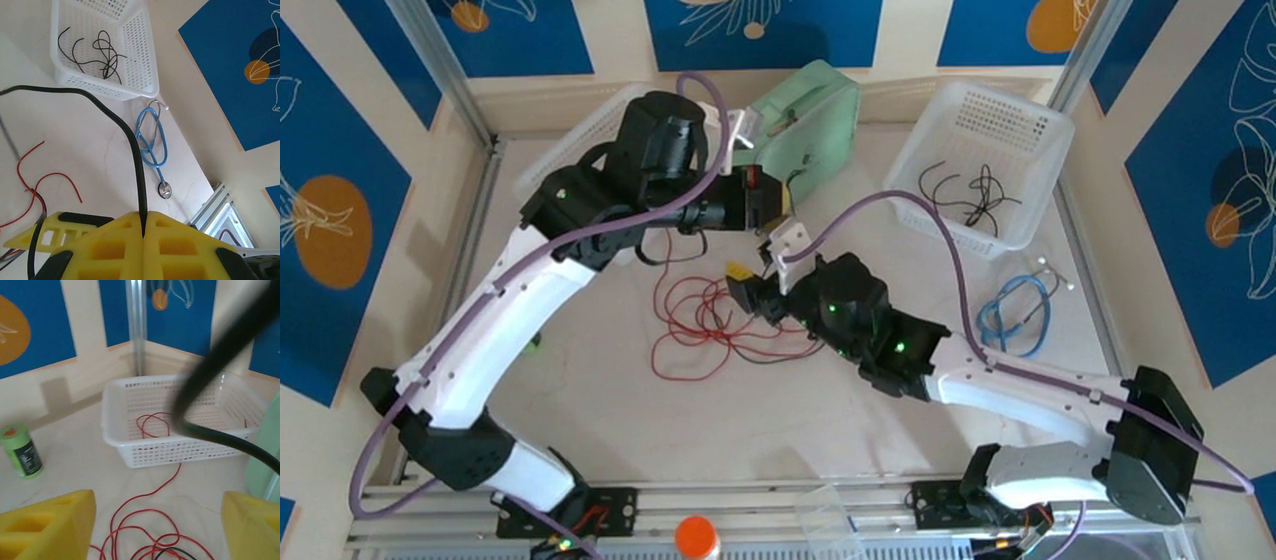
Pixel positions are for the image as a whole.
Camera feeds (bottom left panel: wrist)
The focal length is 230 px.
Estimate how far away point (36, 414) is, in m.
0.66
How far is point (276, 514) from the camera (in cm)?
7.1
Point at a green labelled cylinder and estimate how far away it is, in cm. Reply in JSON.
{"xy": [21, 449], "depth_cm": 41.8}
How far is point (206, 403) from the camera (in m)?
0.66
